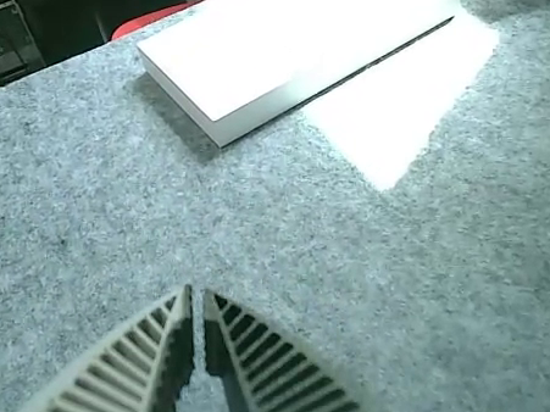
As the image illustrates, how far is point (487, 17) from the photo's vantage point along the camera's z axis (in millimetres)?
368

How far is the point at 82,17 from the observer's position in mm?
1636

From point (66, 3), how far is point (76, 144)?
5.202 feet

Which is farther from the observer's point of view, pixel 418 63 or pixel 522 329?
pixel 418 63

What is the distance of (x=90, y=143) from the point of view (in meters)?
0.335

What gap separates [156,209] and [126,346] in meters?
0.195

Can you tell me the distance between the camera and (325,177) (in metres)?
0.296

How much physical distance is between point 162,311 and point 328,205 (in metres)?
0.174

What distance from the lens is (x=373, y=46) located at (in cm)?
34.8

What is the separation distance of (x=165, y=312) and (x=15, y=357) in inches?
6.54

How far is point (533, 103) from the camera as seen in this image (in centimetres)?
31.5

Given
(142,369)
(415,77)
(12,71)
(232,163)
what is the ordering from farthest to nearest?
(12,71), (415,77), (232,163), (142,369)

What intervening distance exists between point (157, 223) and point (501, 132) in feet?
0.622

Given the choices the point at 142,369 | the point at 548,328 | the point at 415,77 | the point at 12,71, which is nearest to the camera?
the point at 142,369

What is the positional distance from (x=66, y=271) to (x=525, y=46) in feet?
0.971

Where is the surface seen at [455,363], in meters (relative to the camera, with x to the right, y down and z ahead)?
(0.072, 0.064, 0.227)

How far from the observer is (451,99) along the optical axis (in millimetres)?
323

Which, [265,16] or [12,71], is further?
[12,71]

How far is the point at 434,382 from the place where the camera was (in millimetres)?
223

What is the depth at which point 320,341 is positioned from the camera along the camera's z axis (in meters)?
0.238

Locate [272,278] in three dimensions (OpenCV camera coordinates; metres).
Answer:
(-0.001, 0.034, 0.261)

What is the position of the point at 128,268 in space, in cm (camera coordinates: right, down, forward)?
(-7.4, 3.2, 27.3)
